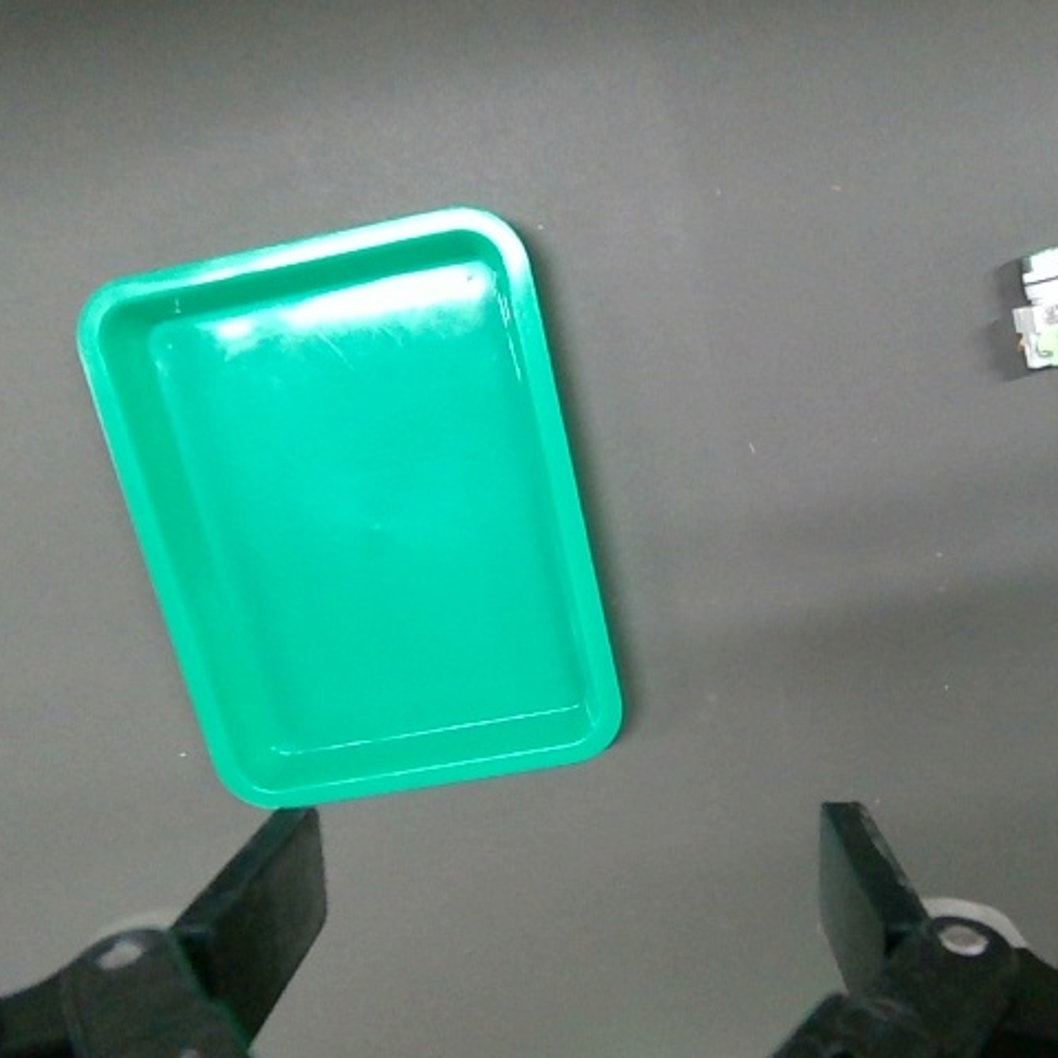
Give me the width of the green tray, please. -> The green tray: about 0.263 m.
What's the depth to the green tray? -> I'd say 0.514 m.
